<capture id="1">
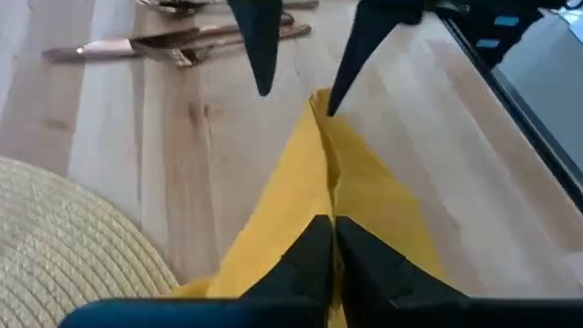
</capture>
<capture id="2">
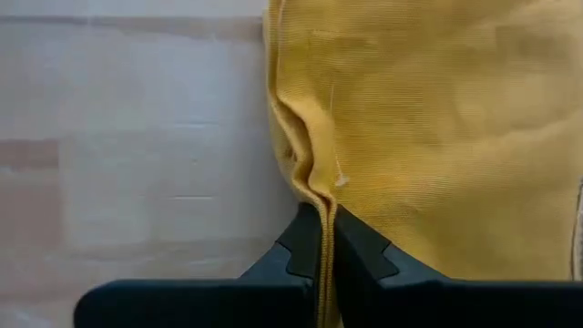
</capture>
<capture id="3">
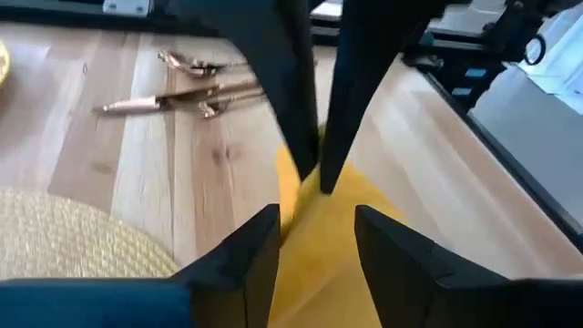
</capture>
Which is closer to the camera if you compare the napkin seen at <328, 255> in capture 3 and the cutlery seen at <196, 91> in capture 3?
The napkin.
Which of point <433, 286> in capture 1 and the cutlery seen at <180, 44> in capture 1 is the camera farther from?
The cutlery seen at <180, 44> in capture 1.
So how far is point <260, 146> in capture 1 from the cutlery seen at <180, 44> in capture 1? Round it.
13 cm.
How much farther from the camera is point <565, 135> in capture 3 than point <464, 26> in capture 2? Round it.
195 cm.
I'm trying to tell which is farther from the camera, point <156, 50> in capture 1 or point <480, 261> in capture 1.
Point <156, 50> in capture 1.
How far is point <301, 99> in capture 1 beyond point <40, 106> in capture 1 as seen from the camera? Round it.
6 cm.
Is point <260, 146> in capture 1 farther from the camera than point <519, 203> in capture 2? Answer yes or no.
Yes.
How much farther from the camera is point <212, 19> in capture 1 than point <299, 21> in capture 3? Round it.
24 cm.
